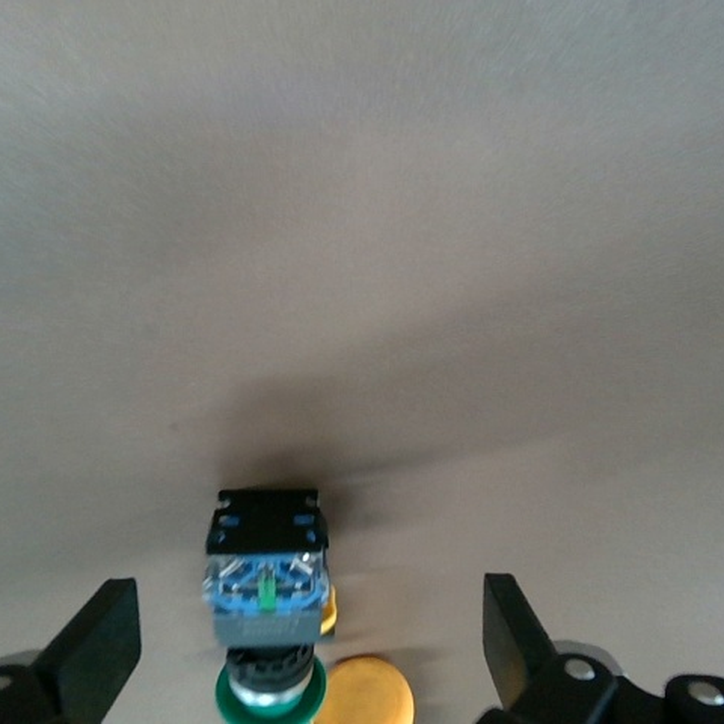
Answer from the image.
Input: What's the image-vertical offset of the yellow-capped button at (368, 691) from the gripper's line in the wrist camera in millimetres? A rough figure will do.
Output: 64 millimetres down.
Input: How big is the sideways gap from the hand to the yellow-capped button at (368, 691), and which way in millimetres? A rough figure will do.
Output: About 17 millimetres right, I think.
Input: How far forward, along the gripper's axis, is the yellow-capped button at (368, 691) from the tips of the jaws in millimetres? A rough figure will do.
Output: 49 millimetres from the fingertips.
